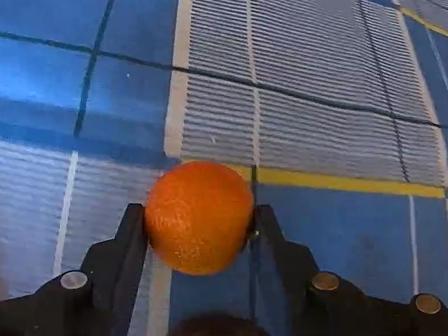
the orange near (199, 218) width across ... 34 millimeters
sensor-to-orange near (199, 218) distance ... 102 millimeters
